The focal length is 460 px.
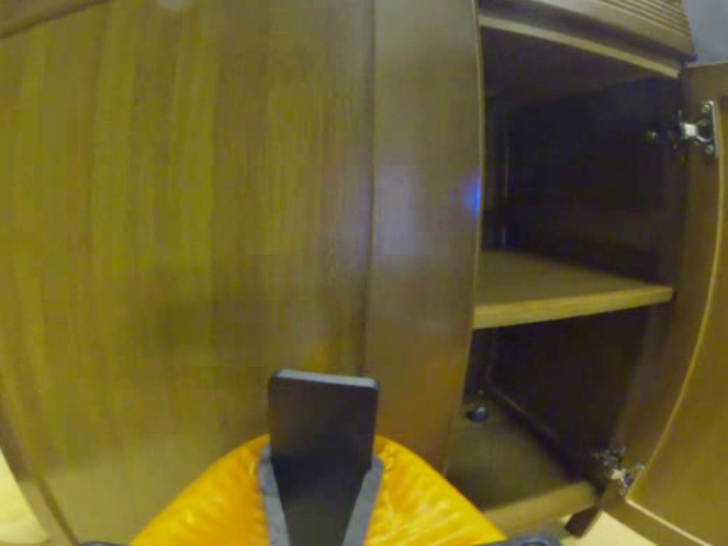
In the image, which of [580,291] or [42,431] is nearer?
[42,431]

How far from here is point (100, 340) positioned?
161 mm

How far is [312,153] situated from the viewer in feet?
0.435

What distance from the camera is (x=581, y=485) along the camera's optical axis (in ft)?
1.420

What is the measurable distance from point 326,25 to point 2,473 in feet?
1.903

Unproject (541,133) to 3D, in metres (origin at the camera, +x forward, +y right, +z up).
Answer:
(0.533, 0.239, 0.200)

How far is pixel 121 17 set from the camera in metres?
0.130

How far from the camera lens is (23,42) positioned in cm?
13.9

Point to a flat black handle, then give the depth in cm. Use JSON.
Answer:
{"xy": [322, 416], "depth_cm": 11.2}

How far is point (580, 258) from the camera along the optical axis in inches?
18.99

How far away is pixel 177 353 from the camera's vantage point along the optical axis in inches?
6.03

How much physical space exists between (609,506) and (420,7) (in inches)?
21.58

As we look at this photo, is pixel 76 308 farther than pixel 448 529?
Yes

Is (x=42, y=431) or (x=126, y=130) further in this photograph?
(x=42, y=431)

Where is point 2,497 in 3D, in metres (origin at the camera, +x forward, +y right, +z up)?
(0.315, -0.386, -0.309)

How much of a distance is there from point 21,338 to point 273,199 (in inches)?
6.26

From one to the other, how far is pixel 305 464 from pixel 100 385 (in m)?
0.111

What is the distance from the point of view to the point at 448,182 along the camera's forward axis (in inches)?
5.02
